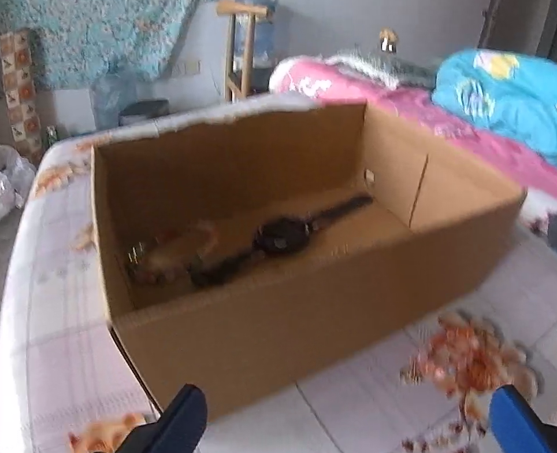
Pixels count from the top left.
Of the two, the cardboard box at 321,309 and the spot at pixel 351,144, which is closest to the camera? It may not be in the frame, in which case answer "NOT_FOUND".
The cardboard box at 321,309.
